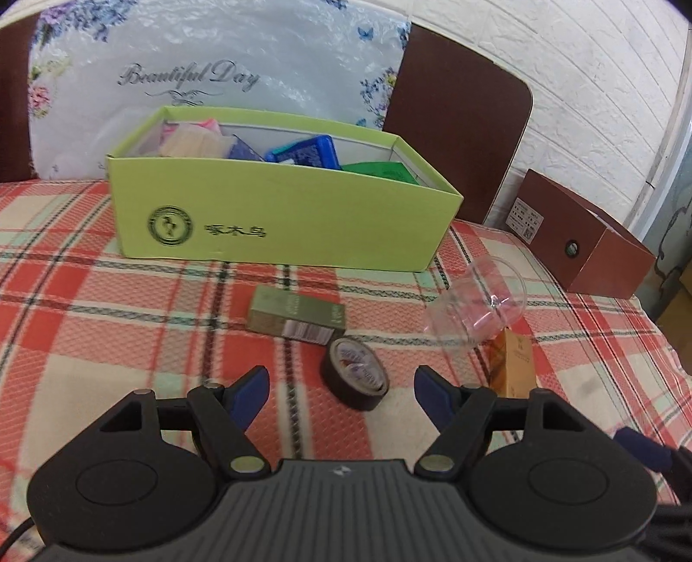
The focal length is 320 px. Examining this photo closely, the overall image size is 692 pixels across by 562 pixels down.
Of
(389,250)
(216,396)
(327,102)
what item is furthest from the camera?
(327,102)

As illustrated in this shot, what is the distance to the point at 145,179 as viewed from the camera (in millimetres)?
179

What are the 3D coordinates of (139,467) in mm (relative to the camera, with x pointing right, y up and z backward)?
(-43, -37, -51)

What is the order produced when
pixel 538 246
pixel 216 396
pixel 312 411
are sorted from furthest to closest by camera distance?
pixel 538 246 → pixel 312 411 → pixel 216 396

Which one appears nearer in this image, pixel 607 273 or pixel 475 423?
pixel 475 423

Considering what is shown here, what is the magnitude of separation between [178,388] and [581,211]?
480 mm

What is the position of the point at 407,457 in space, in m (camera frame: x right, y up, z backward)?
(0.038, -0.095, -0.164)

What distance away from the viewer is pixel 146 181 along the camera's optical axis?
180 millimetres

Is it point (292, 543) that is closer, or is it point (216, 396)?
point (292, 543)

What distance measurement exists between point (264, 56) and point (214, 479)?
372 mm

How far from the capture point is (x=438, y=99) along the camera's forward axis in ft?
1.102

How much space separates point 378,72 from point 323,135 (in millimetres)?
153

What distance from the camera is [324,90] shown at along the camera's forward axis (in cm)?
31.2

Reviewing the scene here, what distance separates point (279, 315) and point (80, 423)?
0.455 ft

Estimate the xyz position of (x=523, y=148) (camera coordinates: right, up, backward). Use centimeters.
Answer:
(29.0, 22.9, -41.6)

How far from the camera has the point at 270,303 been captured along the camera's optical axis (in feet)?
0.644

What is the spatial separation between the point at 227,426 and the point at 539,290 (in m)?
0.392

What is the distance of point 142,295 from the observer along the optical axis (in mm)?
197

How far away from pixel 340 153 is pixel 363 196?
15.5cm

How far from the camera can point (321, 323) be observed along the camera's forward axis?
0.199m

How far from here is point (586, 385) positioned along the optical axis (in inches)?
9.74

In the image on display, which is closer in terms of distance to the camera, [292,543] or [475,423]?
[292,543]

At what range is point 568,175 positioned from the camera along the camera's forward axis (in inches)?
18.06
